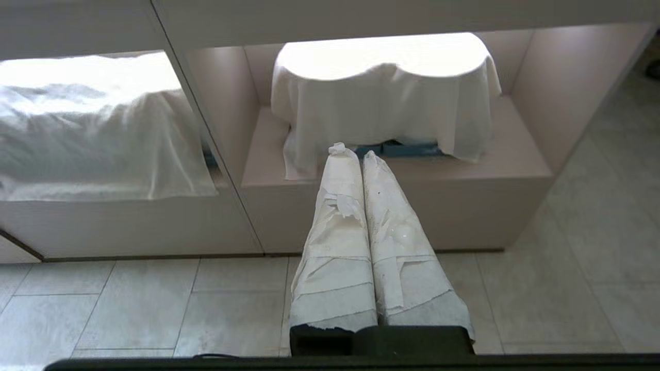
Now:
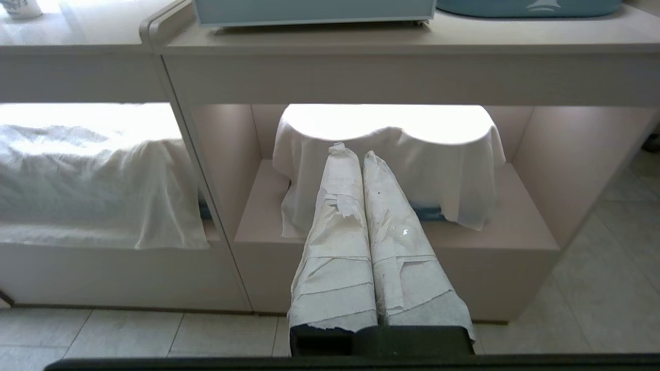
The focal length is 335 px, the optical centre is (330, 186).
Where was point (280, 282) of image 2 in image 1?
[287, 223]
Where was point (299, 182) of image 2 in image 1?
[299, 126]
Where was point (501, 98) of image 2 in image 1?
[494, 23]
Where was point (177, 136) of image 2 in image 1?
[175, 85]
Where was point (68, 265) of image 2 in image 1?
[88, 219]
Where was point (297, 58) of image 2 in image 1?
out of view
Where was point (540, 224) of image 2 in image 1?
[535, 153]
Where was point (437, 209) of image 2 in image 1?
[434, 144]
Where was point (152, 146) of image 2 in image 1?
[152, 98]
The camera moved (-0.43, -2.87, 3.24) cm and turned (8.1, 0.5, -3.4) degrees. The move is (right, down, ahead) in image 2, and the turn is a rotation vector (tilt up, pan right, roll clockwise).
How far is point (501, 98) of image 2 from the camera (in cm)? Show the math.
Same point in image 1: (494, 23)
Lens distortion: small
Corrected for the turn = (494, 23) rotated by (-8.1, -0.5, 3.4) degrees = (489, 88)
Shift in x = 489 - 501 = -12 px
Pixels from centre = 489 - 330 = 159 px
Depth = (focal length * move right - pixels from centre * move ahead) / shift = (335 * (-0.43) - 159 * 3.24) / (-12) = (-144.05 - 515.16) / (-12) = -659.21 / (-12) = 54.9 cm
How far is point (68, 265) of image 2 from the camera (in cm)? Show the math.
Same point in image 1: (88, 219)
Lens distortion: small
Corrected for the turn = (88, 219) rotated by (-8.1, -0.5, 3.4) degrees = (75, 253)
Shift in y = 253 - 265 = -12 px
Pixels from centre = 253 - 186 = 67 px
Depth = (focal length * move down - pixels from centre * move ahead) / shift = (335 * (-2.87) - 67 * 3.24) / (-12) = (-961.45 - 217.08) / (-12) = -1178.53 / (-12) = 98.2 cm
